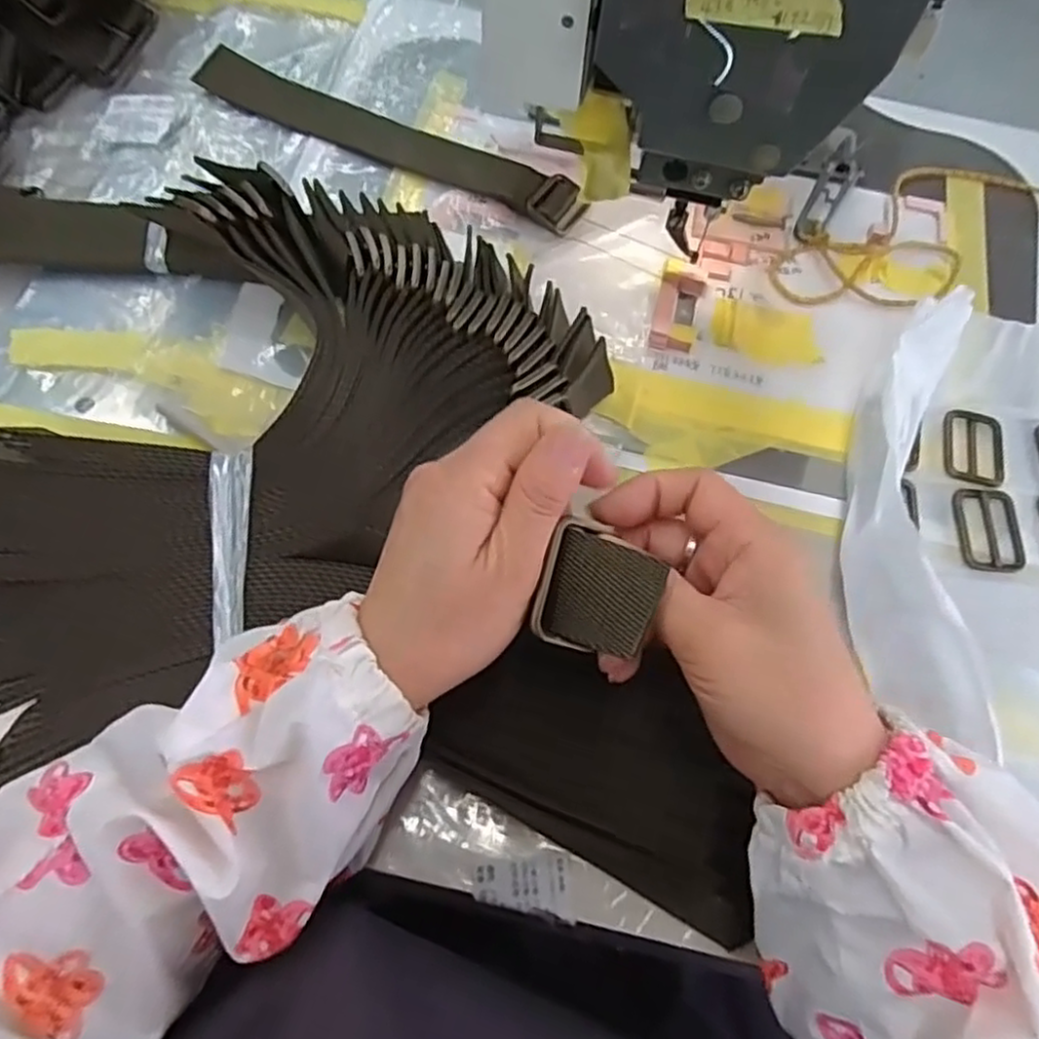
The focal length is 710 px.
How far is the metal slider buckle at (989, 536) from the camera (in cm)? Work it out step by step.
Edges: (989, 489), (989, 572)
Actual size ≈ 4.1 cm
Size in pixels = 572 - 489 = 83 px
Depth = focal length · actual size / size in pixels = 710 · 4.1 / 83 = 35.1 cm
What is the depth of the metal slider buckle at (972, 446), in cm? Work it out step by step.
Edges: (973, 411), (973, 484)
Actual size ≈ 3.8 cm
Size in pixels = 484 - 411 = 73 px
Depth = focal length · actual size / size in pixels = 710 · 3.8 / 73 = 37.0 cm
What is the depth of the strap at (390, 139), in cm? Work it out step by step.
Edges: (200, 65), (582, 214)
Actual size ≈ 26.0 cm
Size in pixels = √((582 - 200)² + (214 - 65)²) = 410 px
Depth = focal length · actual size / size in pixels = 710 · 26.0 / 410 = 45.0 cm
